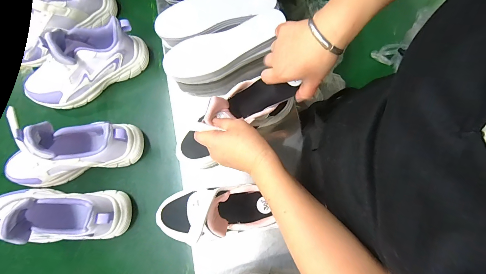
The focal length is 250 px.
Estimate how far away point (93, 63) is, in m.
0.43
